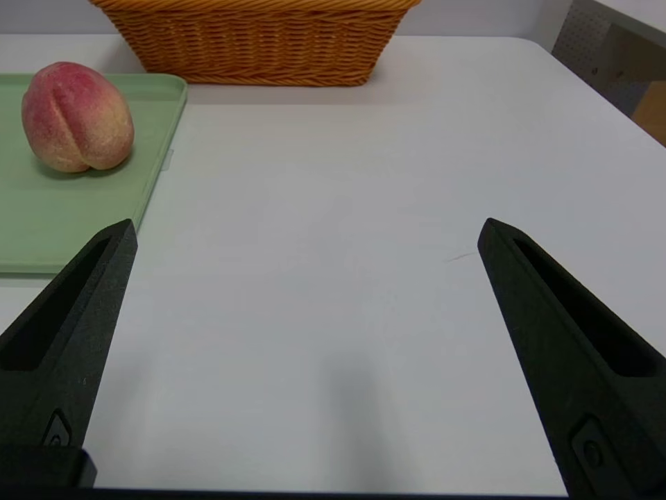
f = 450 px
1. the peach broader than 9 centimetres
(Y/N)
N
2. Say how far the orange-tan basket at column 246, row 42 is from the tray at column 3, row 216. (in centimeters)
~25.9 centimetres
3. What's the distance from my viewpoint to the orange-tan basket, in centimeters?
~41.5 centimetres
